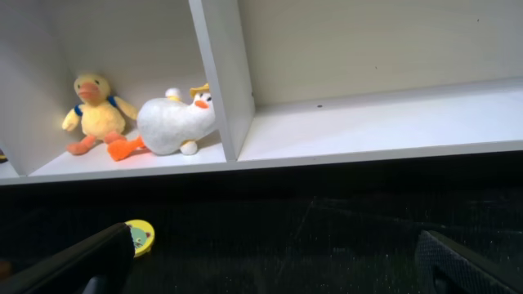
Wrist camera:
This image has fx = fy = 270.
Distance the end effector must still advance to come level with the yellow plush duck at pixel (102, 118)?
a. 32.0 centimetres
b. 16.9 centimetres
a
Is the yellow disc at pixel (142, 241) positioned less than 2.2 centimetres from the arm's fingertips?
a. No
b. Yes
a
Left/right offset of the yellow plush duck at pixel (102, 118) with respect to the end effector?
a. left: 25.9 centimetres
b. right: 25.9 centimetres
a
